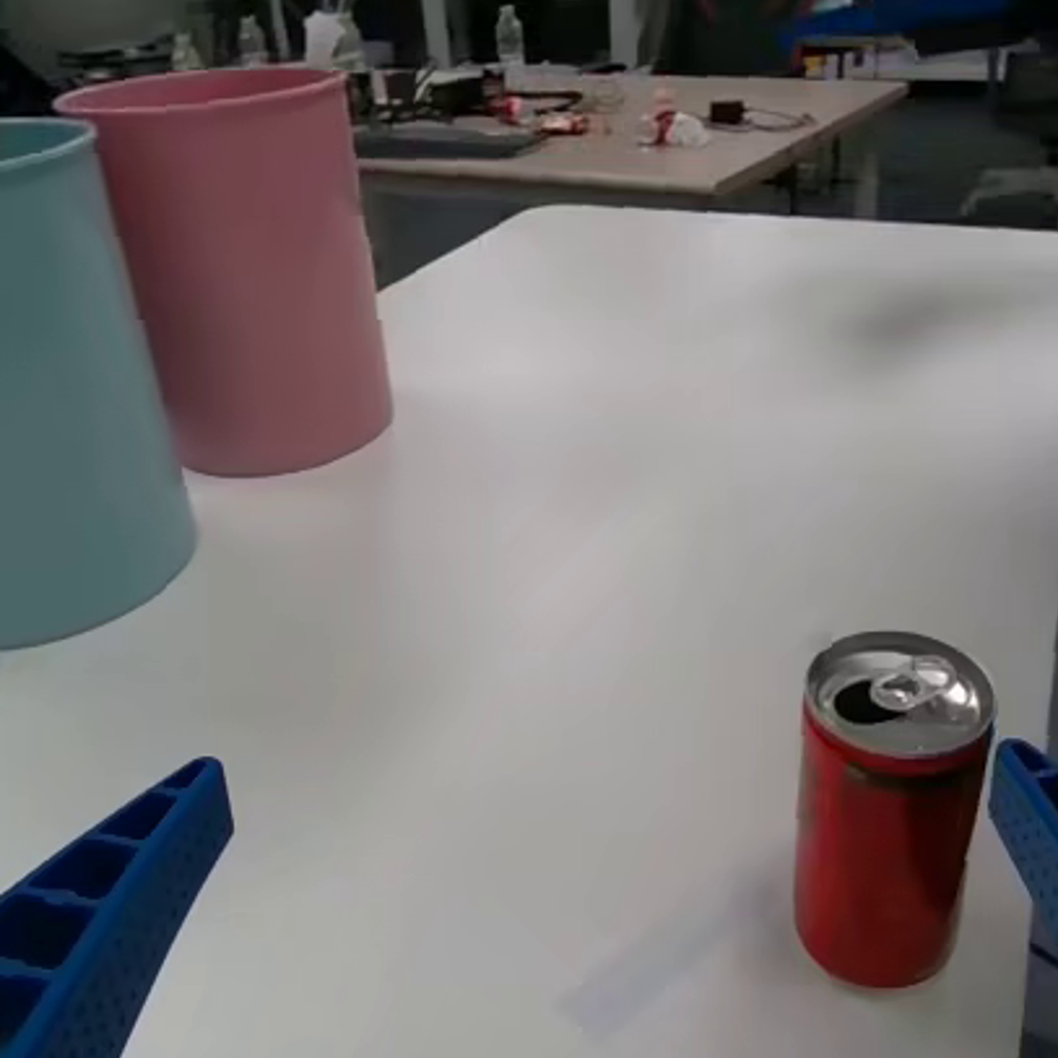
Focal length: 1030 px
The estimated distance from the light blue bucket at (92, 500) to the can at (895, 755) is 40.1 cm.
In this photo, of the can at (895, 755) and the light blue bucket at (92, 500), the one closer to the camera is the can.
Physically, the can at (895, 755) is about 11.0 cm in length.
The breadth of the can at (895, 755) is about 4.9 cm.
